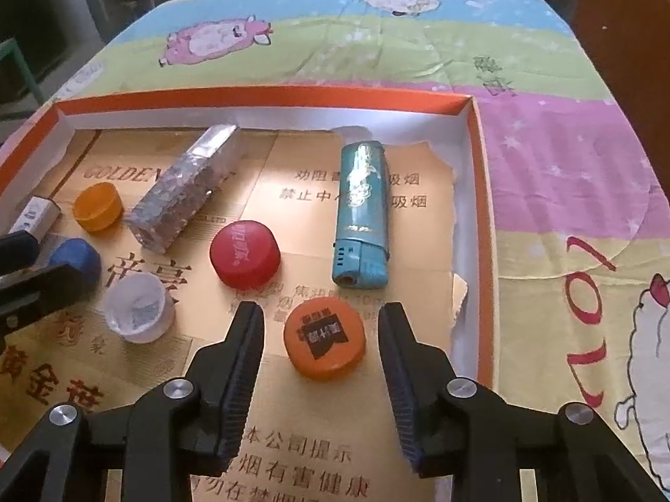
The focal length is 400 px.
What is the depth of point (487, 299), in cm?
12.5
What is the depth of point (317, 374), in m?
0.129
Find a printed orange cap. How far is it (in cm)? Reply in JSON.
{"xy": [325, 336], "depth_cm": 13.4}
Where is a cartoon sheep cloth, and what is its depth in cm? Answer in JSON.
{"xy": [556, 131], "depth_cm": 21.9}
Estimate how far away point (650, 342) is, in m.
0.125
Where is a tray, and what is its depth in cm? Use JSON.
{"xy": [482, 220], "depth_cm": 14.8}
